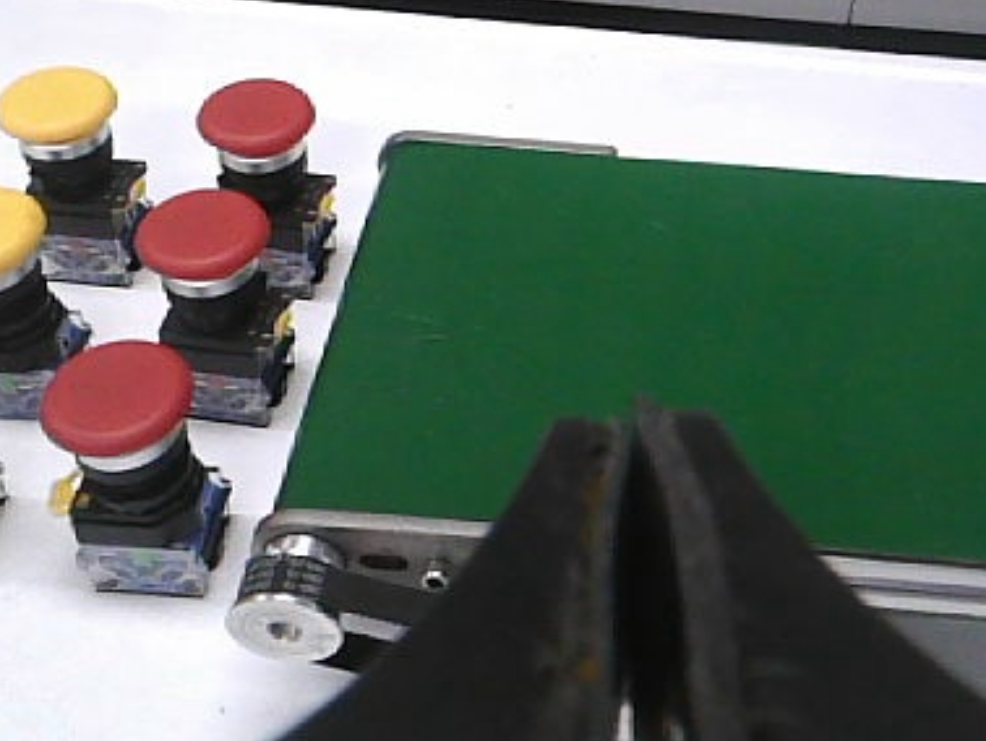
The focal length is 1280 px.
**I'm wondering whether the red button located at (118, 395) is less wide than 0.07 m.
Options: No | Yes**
Yes

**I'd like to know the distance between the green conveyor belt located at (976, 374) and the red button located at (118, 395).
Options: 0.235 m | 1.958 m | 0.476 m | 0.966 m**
0.235 m

